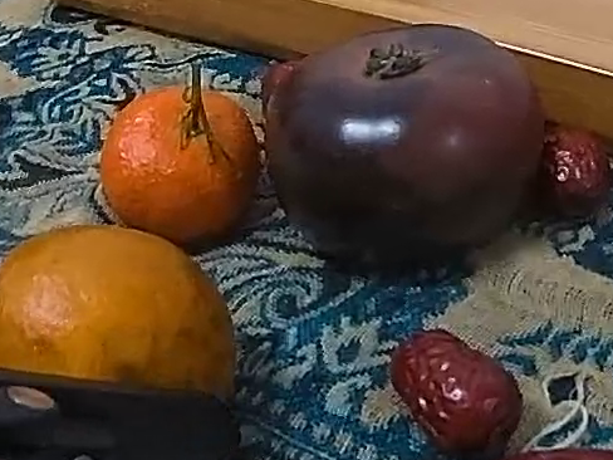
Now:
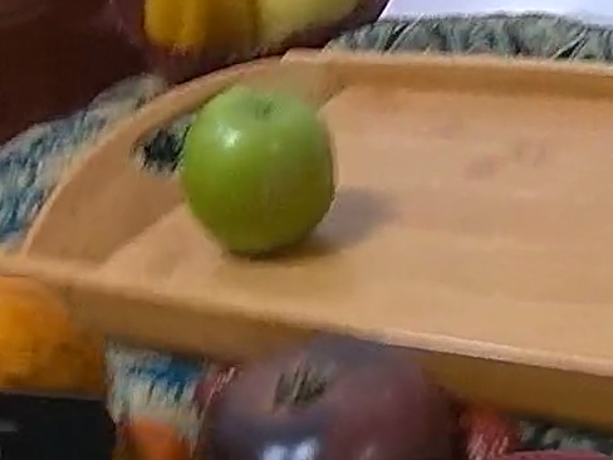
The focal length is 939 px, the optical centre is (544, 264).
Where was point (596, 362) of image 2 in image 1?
out of view
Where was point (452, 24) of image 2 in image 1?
out of view
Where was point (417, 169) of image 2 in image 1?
out of view
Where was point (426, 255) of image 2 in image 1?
out of view
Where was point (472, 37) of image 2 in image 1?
out of view
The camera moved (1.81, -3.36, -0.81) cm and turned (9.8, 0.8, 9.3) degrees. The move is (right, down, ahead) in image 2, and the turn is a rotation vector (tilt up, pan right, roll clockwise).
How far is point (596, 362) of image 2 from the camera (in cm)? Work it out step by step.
In image 1: out of view, so can't triangulate
Depth by eye ≈ 24.4 cm
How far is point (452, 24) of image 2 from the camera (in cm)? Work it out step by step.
In image 1: out of view, so can't triangulate
Depth by eye ≈ 58.7 cm
